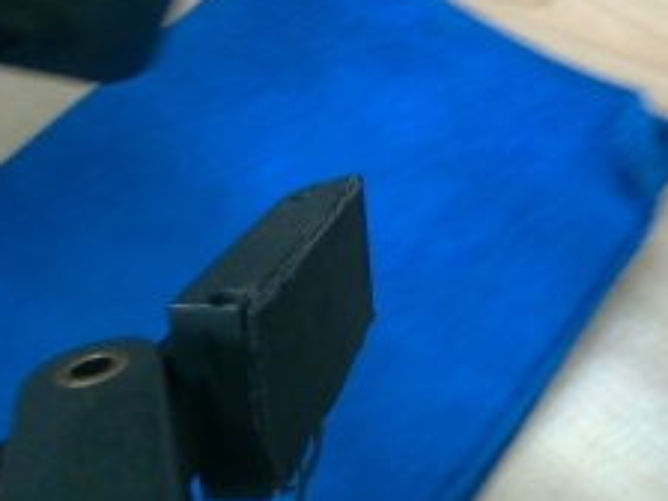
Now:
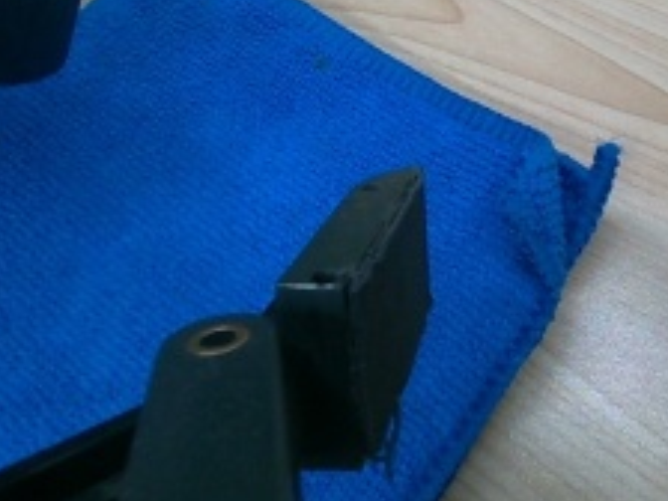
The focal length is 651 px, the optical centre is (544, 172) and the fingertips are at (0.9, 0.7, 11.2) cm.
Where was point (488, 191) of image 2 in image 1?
[588, 135]
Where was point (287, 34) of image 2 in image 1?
[404, 7]
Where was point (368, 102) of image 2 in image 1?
[474, 67]
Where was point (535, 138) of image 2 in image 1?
[623, 96]
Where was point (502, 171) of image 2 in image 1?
[598, 120]
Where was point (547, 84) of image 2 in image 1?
[624, 59]
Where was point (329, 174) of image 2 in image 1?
[437, 127]
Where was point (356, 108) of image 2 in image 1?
[463, 71]
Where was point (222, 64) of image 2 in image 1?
[340, 35]
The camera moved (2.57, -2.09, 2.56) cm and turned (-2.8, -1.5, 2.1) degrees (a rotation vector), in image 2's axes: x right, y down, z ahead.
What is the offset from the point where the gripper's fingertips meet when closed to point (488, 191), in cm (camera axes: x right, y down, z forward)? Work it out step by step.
Match in image 1: (588, 135)
Lens distortion: small
Corrected for the turn = (588, 135) rotated by (2.8, 1.5, -2.1) degrees = (603, 101)
Parallax in x = 603 - 488 = 115 px
Pixels from centre = 603 - 544 = 59 px
Depth = (focal length * move right - pixels from centre * move ahead) / parallax = (651 * 2.57 - 59 * 2.56) / 115 = (1673.07 - 151.04) / 115 = 1522.03 / 115 = 13.2 cm
Right of the camera = (x - centre x) * depth / focal length = (488 - 544) * 13.2 / 651 = -1.1 cm
Down from the camera = (y - centre y) * depth / focal length = (191 - 172) * 13.2 / 651 = 0.4 cm
Offset = (right, down, depth) - fingertips = (-1.1, 0.4, 13.2) - (0.9, 0.7, 11.2) = (-2.0, -0.3, 2.0) cm
If I closed now, would that point be between the fingertips? no
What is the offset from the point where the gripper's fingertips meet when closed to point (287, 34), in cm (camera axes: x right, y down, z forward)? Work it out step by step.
Match in image 1: (404, 7)
Lens distortion: small
Corrected for the turn = (404, 7) rotated by (2.8, 1.5, -2.1) degrees = (413, -21)
Parallax in x = 413 - 287 = 126 px
Pixels from centre = 413 - 544 = -131 px
Depth = (focal length * move right - pixels from centre * move ahead) / parallax = (651 * 2.57 - (-131) * 2.56) / 126 = (1673.07 - (-335.36)) / 126 = 2008.43 / 126 = 15.9 cm
Right of the camera = (x - centre x) * depth / focal length = (287 - 544) * 15.9 / 651 = -6.3 cm
Down from the camera = (y - centre y) * depth / focal length = (34 - 172) * 15.9 / 651 = -3.4 cm
Offset = (right, down, depth) - fingertips = (-6.3, -3.4, 15.9) - (0.9, 0.7, 11.2) = (-7.2, -4.1, 4.7) cm
If I closed now, would that point be between the fingertips? no
